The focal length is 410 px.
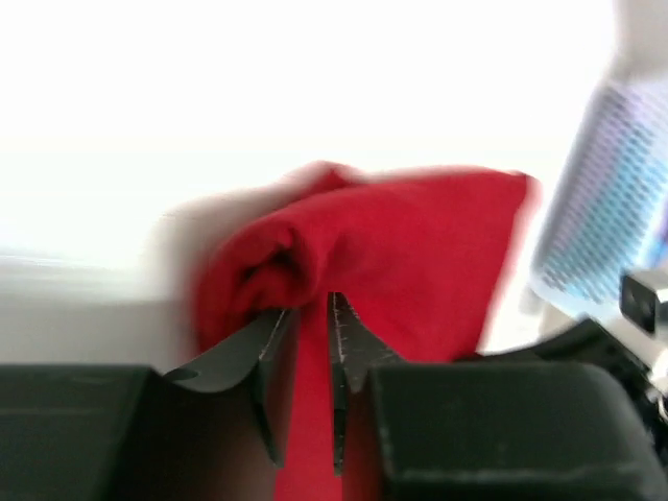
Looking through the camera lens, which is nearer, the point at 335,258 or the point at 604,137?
the point at 335,258

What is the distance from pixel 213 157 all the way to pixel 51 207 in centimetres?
4.6

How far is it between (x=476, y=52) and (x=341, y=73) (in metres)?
0.12

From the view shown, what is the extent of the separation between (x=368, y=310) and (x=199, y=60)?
0.14 m

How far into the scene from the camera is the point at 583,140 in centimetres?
50.4

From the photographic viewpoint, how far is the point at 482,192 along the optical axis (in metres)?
0.28

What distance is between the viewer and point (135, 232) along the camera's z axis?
0.373 feet

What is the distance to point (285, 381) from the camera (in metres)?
0.11

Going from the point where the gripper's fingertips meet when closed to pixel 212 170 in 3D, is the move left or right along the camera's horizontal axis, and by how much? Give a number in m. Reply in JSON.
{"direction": "left", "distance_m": 0.030}

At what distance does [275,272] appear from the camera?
147 mm

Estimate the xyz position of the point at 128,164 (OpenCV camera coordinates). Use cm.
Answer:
(-5.2, -2.4, 10.7)

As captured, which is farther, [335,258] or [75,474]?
[335,258]

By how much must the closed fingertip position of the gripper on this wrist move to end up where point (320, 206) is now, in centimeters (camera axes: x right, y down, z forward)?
(0.3, -3.6, 1.1)

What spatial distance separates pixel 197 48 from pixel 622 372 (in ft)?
1.13

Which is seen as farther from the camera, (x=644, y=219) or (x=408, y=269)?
(x=644, y=219)

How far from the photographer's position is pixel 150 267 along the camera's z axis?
12.1 centimetres

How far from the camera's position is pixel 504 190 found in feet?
1.00

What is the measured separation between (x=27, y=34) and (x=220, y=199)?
2.44 inches

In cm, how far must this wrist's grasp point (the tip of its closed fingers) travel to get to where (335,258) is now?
3.2

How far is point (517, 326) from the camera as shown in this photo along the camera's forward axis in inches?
21.52

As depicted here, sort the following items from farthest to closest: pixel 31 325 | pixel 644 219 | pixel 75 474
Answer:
pixel 644 219 → pixel 31 325 → pixel 75 474

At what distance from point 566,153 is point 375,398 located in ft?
1.70

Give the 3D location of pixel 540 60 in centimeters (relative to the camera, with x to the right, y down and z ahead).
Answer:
(16.3, -14.8, 30.9)

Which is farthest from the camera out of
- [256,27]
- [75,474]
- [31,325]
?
[256,27]

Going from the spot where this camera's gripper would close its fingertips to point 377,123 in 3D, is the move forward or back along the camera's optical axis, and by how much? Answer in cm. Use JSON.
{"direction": "forward", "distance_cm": 3.2}

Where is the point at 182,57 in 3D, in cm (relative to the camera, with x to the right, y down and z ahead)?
(-3.8, -5.2, 10.9)

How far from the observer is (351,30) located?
0.15 meters
